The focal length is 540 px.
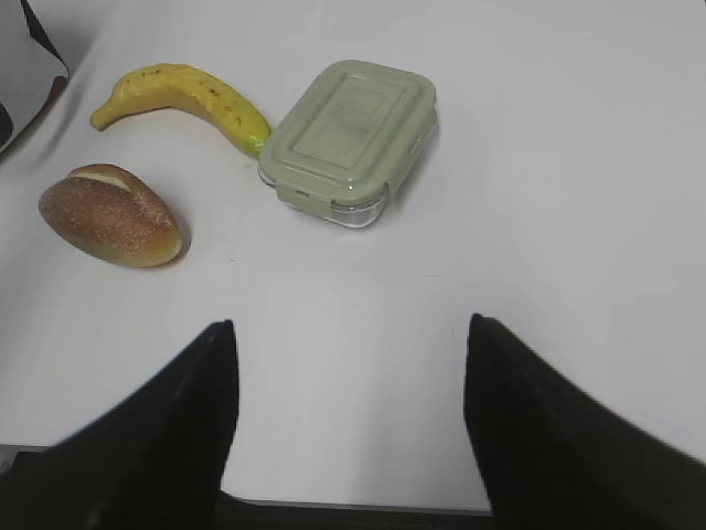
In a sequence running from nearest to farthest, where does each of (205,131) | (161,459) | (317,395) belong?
(161,459), (317,395), (205,131)

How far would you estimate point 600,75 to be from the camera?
49.5 centimetres

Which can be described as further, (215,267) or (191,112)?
(191,112)

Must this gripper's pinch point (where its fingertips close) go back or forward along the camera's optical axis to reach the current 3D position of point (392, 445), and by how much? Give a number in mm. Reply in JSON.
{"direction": "forward", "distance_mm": 206}

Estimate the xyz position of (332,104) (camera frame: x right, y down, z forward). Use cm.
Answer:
(-1.8, -10.8, 41.8)

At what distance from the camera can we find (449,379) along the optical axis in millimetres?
347

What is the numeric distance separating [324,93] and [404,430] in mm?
255

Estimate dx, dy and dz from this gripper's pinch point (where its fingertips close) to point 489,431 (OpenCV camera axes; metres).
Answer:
(0.027, 0.010, -0.016)

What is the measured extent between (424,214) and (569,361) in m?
0.150

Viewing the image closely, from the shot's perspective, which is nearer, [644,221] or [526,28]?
[644,221]

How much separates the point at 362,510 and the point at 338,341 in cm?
10.5

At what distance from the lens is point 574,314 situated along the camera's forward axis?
36.5cm

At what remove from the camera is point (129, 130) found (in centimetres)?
51.3

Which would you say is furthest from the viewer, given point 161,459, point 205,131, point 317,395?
point 205,131

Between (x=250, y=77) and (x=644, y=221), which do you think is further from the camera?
(x=250, y=77)

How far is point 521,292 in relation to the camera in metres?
0.378

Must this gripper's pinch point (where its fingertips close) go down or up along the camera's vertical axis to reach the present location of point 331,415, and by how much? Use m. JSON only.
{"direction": "down", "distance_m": 0.082}

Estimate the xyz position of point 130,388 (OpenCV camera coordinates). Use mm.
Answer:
(-151, 96, 365)

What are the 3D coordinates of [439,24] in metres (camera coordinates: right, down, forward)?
(0.086, -0.227, 0.561)

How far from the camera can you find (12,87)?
49.0 centimetres

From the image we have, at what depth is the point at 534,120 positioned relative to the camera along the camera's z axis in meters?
0.471

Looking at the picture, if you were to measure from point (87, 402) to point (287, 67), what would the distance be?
353 mm

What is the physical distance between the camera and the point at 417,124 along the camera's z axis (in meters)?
0.403

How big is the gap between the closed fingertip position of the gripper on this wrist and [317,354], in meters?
0.251

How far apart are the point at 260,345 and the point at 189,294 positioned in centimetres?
7.3

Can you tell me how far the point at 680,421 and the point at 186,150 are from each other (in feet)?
1.397

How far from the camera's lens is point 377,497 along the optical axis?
31.2 centimetres
